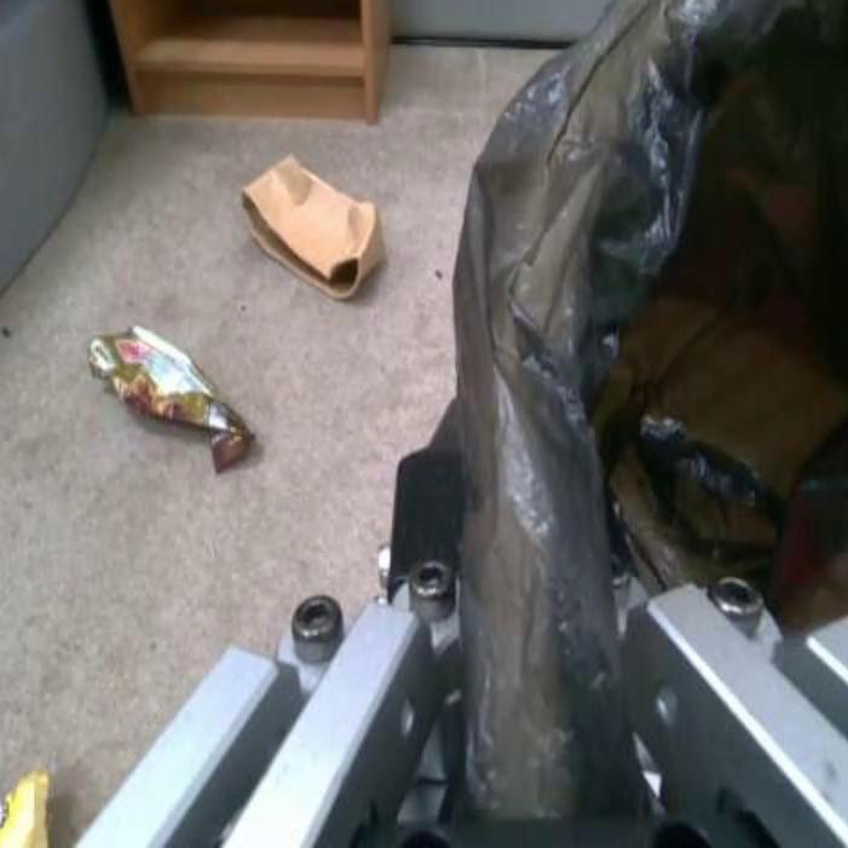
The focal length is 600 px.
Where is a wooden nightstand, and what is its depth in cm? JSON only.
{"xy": [212, 45], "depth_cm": 101.4}
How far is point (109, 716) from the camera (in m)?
0.40
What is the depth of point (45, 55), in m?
0.74
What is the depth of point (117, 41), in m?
1.00
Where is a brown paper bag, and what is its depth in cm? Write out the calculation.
Position in the image: (324, 232)
Endpoints: (248, 185), (377, 266)
Size in pixels = sqrt((377 - 248)**2 + (266 - 185)**2) = 152 px
Actual size ~ 18.3 cm
Depth = focal length * actual size / size in pixels = 600 * 18.3 / 152 = 72.2 cm
